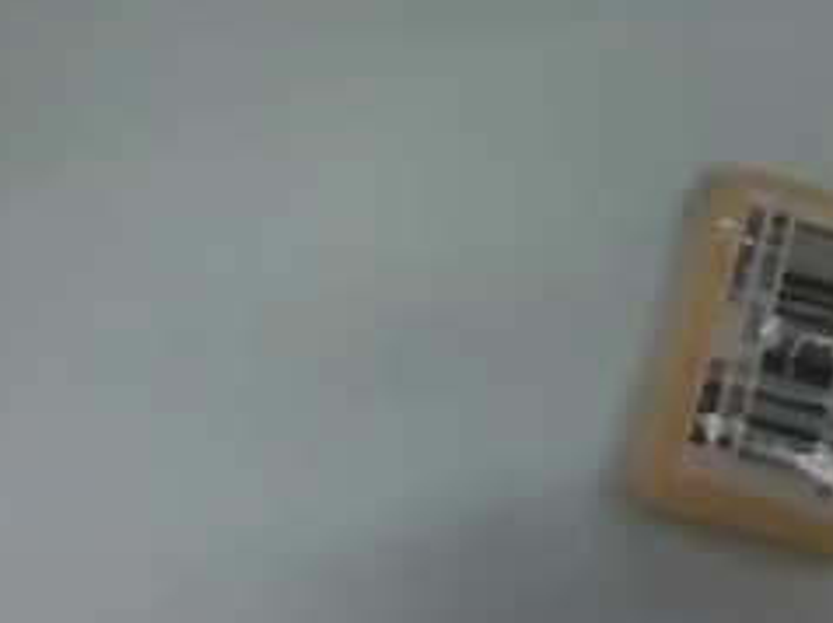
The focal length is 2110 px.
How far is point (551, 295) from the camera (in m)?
0.201
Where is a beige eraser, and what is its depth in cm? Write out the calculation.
Pixel: (785, 397)
Opposite edges: (741, 529), (830, 194)
Size in the image = sqrt((830 - 741)^2 + (529 - 194)^2) = 347 px
Real size ≈ 3.1 cm
Depth = focal length * real size / size in the image = 2110 * 3.1 / 347 = 18.9 cm
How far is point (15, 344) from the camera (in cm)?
20.1
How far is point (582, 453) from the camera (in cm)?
19.9
